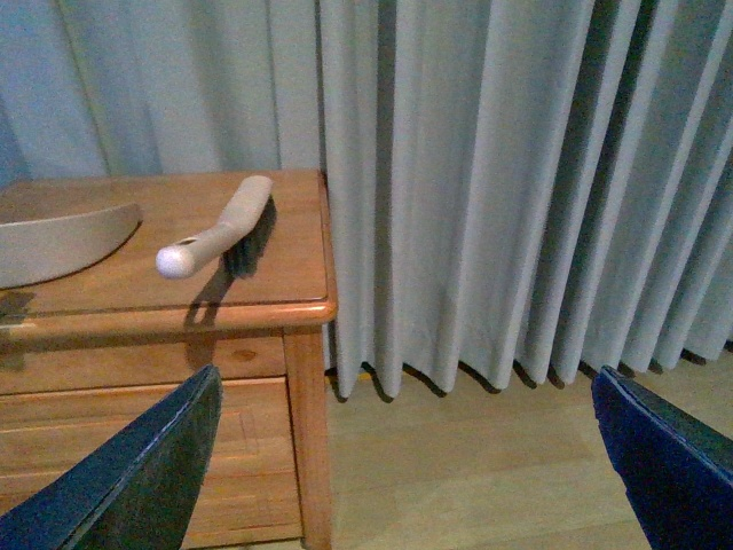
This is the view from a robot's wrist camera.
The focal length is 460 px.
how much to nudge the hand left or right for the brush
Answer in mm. left: 133
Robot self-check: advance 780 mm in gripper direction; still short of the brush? No.
